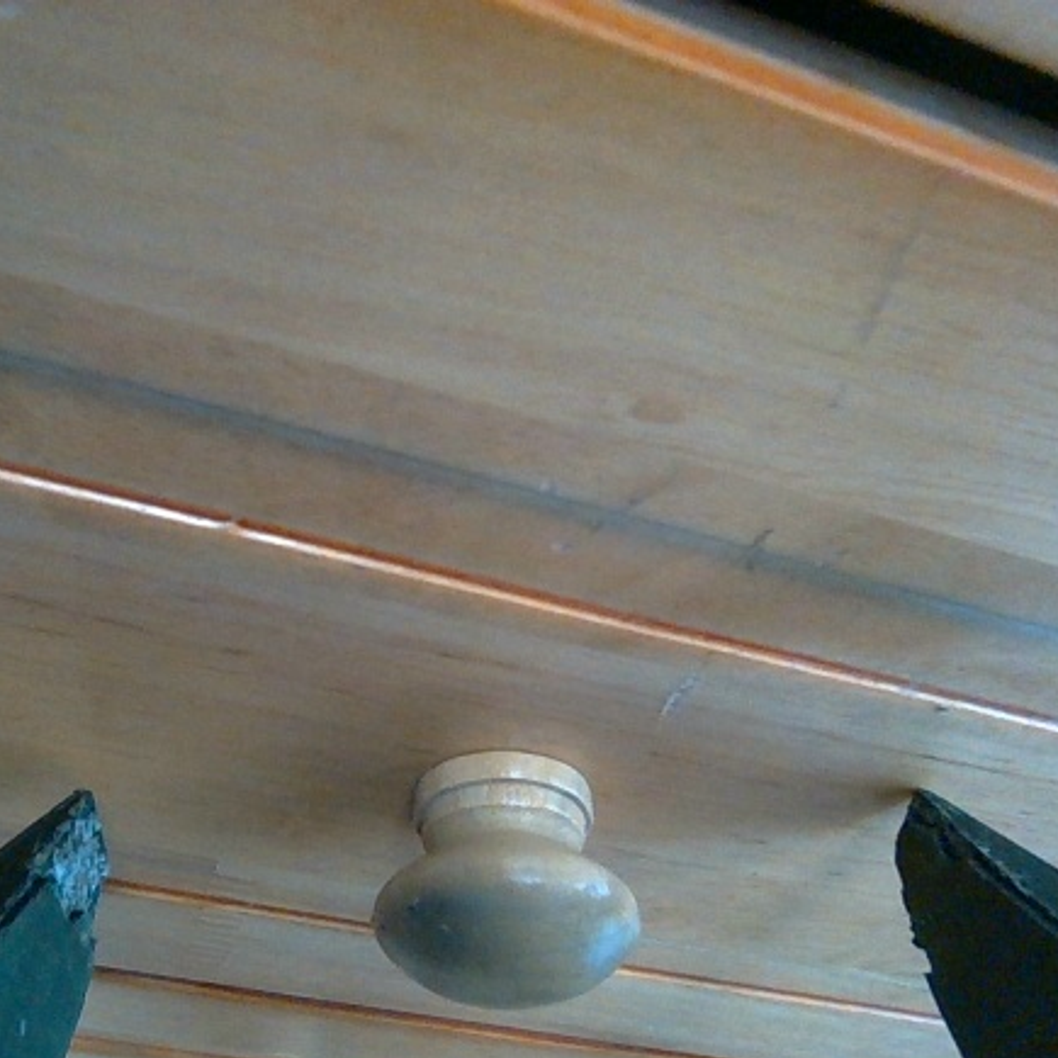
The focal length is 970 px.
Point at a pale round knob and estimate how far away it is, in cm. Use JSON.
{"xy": [504, 891], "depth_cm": 8.5}
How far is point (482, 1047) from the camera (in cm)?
17.1
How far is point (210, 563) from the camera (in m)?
0.078
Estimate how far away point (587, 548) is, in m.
0.075
